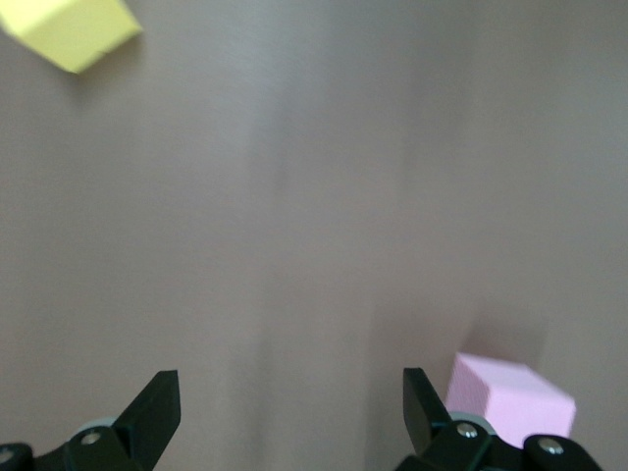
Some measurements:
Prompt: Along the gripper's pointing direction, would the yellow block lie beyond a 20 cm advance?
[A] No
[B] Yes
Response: [A]

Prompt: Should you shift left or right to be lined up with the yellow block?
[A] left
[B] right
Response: [A]

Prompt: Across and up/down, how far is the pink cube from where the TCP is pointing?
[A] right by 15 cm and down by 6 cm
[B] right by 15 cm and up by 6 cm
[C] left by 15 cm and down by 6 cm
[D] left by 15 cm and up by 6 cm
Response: [A]

